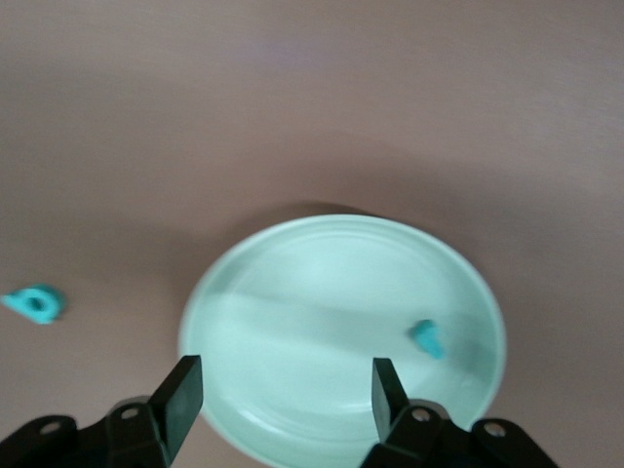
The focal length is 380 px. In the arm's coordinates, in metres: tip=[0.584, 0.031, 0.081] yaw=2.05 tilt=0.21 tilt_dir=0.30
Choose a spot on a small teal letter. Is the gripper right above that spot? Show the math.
Small teal letter: at (428, 337)
Going straight down, the gripper lands at: (301, 288)
Offset right in the picture ≈ 0.083 m
Offset up in the picture ≈ -0.033 m
Picture right, in the arm's axes = (cos(yaw), sin(yaw)) = (cos(2.05), sin(2.05)) = (-0.461, 0.887)
Picture up, in the arm's axes = (-sin(yaw), cos(yaw)) = (-0.887, -0.461)
Move = offset right * picture right + offset up * picture up = 0.083 * (-0.461, 0.887) + (-0.033) * (-0.887, -0.461) = (-0.009, 0.089) m
New position = tip + move = (0.584, 0.031) + (-0.009, 0.089) = (0.575, 0.120) m
Distance to move = sqrt((-0.009)^2 + 0.089^2) = 0.089 m
Lined up (within 0.02 m)? 0.089 >= 0.02, so no
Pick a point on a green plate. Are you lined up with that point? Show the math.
Green plate: at (322, 303)
Going straight down, the gripper lands at: (301, 288)
Offset right in the picture ≈ 0.013 m
Offset up in the picture ≈ -0.011 m
Picture right, in the arm's axes = (cos(yaw), sin(yaw)) = (cos(2.05), sin(2.05)) = (-0.461, 0.887)
Picture up, in the arm's axes = (-sin(yaw), cos(yaw)) = (-0.887, -0.461)
Move = offset right * picture right + offset up * picture up = 0.013 * (-0.461, 0.887) + (-0.011) * (-0.887, -0.461) = (0.004, 0.017) m
New position = tip + move = (0.584, 0.031) + (0.004, 0.017) = (0.588, 0.048) m
Distance to move = sqrt(0.004^2 + 0.017^2) = 0.017 m
Lined up (within 0.02 m)? 0.017 < 0.02, so yes
